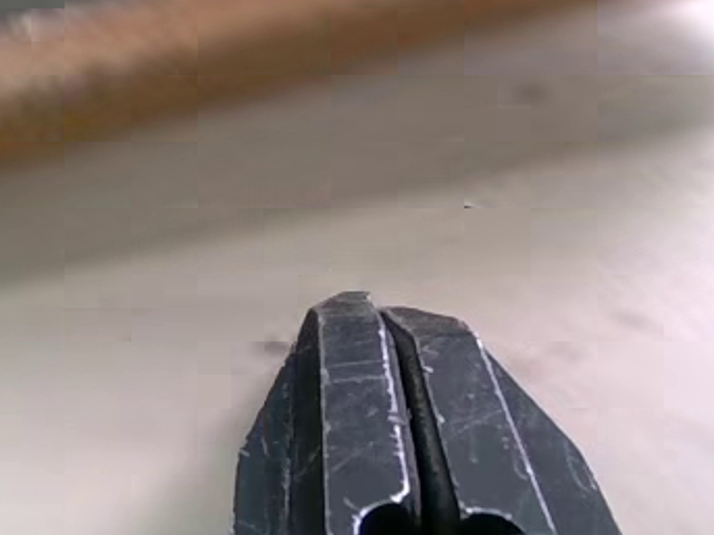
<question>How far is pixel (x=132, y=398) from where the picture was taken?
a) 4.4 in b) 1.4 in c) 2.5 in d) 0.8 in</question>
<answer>a</answer>
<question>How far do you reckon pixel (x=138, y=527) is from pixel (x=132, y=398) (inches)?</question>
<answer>0.7 in</answer>
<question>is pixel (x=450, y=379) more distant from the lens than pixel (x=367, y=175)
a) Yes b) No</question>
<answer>b</answer>
